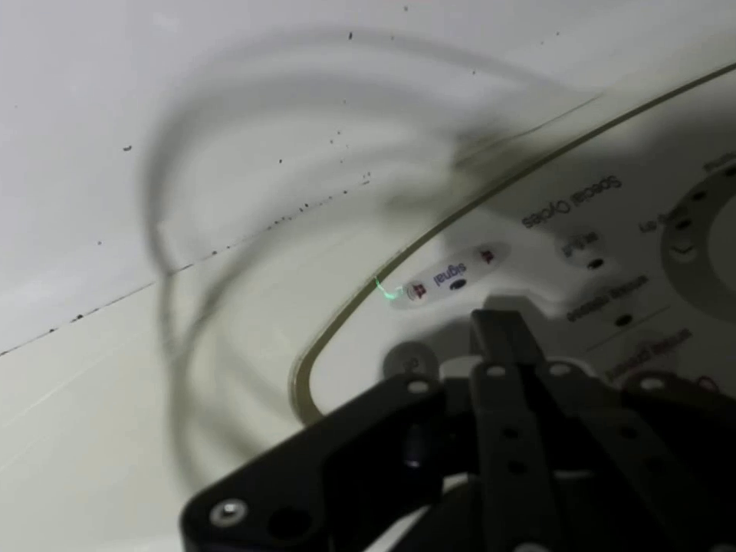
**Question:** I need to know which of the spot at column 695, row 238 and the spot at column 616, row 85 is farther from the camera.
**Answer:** The spot at column 616, row 85

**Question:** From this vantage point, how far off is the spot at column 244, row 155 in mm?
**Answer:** 209 millimetres

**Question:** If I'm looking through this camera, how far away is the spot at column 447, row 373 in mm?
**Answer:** 184 millimetres

